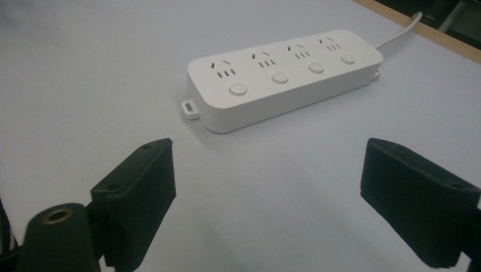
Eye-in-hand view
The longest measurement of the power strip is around 207 millimetres.
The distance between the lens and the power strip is 211 millimetres.
